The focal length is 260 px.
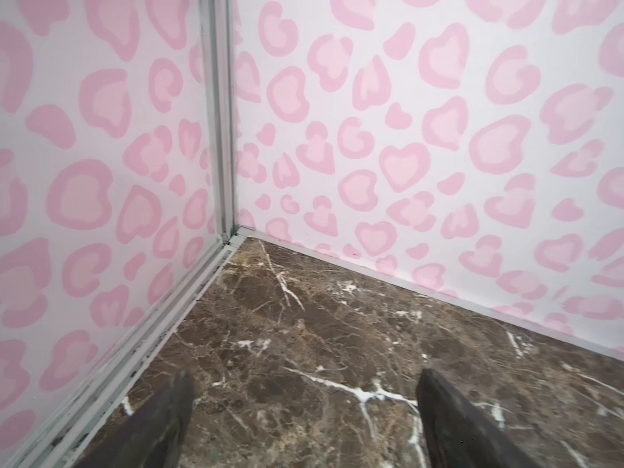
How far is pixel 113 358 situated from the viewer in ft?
1.127

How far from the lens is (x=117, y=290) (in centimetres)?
34.0

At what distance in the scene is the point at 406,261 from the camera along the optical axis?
49.2 centimetres

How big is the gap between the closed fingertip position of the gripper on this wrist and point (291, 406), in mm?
251

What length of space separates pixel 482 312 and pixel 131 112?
1.914 feet

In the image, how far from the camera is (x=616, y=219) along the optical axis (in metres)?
0.367

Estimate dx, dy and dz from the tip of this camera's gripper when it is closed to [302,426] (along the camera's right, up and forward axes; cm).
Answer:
(-0.7, -14.9, 19.7)

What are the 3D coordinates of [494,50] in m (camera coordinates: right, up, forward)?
(0.214, 0.201, 0.313)

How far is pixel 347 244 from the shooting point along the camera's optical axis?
1.670 ft

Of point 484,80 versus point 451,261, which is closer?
point 484,80

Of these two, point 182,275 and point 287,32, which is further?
point 182,275

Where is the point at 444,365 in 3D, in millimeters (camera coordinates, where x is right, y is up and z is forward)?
(186, -173, 374)

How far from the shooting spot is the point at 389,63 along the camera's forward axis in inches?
13.60

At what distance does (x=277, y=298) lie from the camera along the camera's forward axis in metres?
0.413

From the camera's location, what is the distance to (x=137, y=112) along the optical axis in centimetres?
29.8

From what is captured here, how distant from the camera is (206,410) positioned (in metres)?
0.286

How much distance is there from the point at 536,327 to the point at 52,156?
684mm

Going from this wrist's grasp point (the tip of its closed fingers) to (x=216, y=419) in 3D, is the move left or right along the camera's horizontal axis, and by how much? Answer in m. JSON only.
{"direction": "left", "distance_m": 0.101}

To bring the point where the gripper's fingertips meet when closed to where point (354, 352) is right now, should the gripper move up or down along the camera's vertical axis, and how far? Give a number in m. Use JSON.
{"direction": "down", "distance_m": 0.103}

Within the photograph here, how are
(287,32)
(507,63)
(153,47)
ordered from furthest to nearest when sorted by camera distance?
(287,32), (507,63), (153,47)

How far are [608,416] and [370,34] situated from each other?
1.835 ft

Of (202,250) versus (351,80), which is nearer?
(351,80)

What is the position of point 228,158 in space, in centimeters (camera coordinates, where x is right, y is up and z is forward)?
(-14.8, 12.4, 45.7)

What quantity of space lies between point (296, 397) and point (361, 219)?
0.928 feet

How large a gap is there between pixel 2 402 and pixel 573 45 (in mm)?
679

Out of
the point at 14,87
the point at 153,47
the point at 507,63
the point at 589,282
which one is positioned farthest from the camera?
the point at 589,282

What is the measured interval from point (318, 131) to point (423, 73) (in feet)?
0.516
